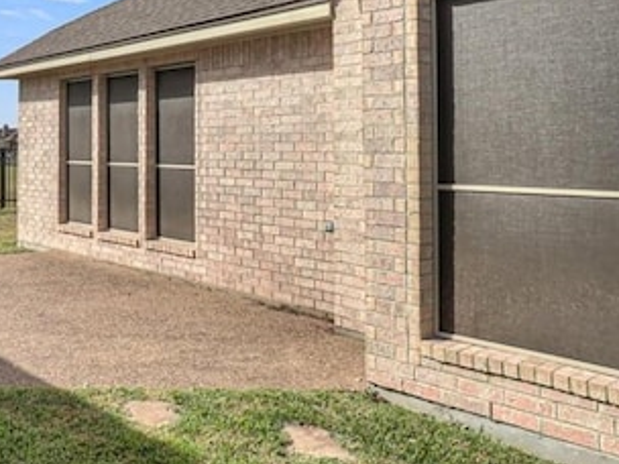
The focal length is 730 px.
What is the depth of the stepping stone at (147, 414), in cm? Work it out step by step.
Endpoints: (124, 414), (178, 414)
True size ≈ 35.5 cm
Size in pixels = 178 − 124 = 54 px
Distance from the camera = focal length × true size ÷ size in pixels = 730 × 35.5 ÷ 54 = 479.9 cm
